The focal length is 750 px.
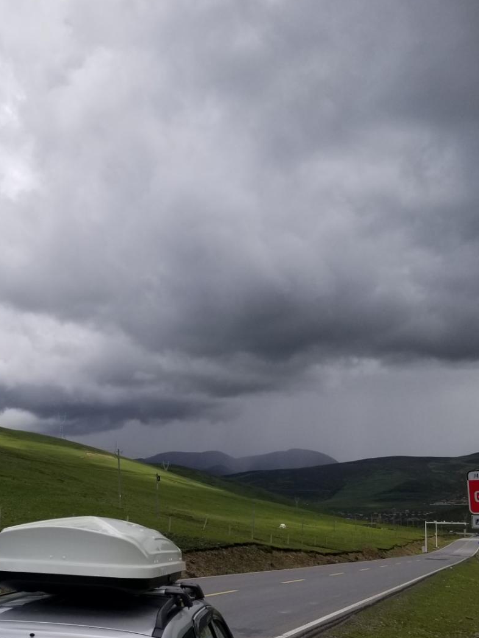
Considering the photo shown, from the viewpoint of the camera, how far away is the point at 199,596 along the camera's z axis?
5.27 meters

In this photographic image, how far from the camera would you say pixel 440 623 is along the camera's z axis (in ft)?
65.0

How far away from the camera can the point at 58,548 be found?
4050mm

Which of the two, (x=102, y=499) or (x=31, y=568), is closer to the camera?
(x=31, y=568)

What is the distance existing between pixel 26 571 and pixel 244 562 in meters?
40.1

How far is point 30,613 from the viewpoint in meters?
3.76

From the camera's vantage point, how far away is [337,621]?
17.7 meters

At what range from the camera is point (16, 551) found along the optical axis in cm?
411

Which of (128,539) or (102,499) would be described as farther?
(102,499)

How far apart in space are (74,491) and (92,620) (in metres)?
70.9

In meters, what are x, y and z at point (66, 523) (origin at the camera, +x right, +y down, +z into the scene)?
(-1.04, 1.23, 4.32)

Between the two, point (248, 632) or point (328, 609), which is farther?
point (328, 609)

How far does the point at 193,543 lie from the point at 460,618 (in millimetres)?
21313

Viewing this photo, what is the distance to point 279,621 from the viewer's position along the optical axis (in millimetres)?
16894

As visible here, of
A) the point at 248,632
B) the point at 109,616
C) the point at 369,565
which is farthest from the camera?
the point at 369,565

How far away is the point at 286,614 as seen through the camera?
18.4m

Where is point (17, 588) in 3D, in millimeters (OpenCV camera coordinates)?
(-1303, 1596, 4182)

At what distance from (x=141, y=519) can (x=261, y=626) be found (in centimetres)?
4097

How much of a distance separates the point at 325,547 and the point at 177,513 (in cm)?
1473

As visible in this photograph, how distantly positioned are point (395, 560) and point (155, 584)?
208ft

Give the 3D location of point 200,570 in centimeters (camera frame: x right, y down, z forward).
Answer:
(-186, 1227, 3515)

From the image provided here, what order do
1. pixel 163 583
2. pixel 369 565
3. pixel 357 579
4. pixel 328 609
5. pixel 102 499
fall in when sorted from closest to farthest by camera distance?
pixel 163 583, pixel 328 609, pixel 357 579, pixel 369 565, pixel 102 499

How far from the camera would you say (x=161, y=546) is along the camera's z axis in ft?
15.5
